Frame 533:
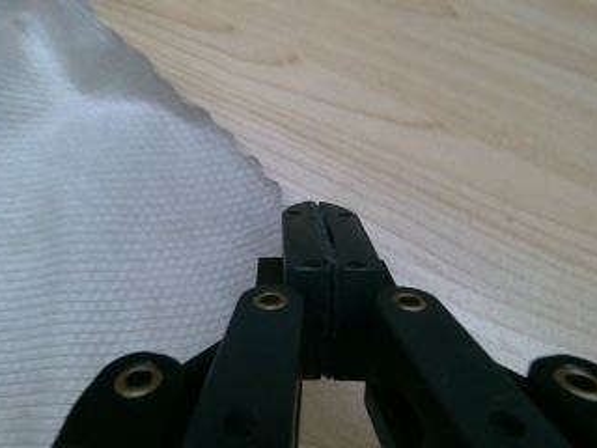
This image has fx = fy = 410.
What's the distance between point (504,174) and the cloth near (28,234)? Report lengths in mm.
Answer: 166 millimeters
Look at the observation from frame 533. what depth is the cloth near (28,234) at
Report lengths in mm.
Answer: 131 millimeters
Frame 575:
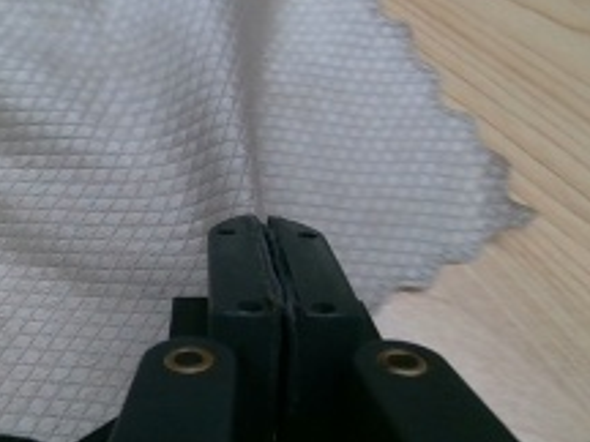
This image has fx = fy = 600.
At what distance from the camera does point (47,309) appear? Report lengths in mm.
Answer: 95 millimeters
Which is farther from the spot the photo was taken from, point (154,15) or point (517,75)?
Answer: Point (517,75)
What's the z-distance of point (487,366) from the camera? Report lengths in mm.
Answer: 129 millimeters
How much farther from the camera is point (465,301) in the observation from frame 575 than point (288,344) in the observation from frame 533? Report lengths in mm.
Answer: 74 millimeters
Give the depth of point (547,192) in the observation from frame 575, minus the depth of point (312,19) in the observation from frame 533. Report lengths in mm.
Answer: -28 millimeters
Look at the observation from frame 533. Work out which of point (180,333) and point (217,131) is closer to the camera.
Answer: Point (180,333)
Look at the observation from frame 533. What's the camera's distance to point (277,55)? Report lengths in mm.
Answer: 169 millimeters
